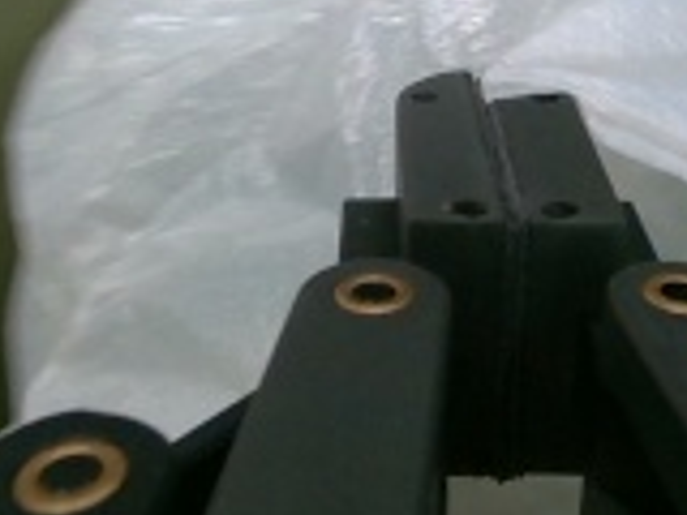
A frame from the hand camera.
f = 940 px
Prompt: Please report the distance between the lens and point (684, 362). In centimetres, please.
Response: Close to 6.8 centimetres.

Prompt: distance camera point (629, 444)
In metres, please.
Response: Somewhere near 0.078 metres.

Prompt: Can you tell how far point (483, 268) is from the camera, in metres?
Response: Estimated at 0.085 metres.

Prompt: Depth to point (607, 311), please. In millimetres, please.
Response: 77 millimetres.

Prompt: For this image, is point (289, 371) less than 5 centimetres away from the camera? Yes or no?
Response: no

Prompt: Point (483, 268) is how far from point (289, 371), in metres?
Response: Around 0.025 metres.

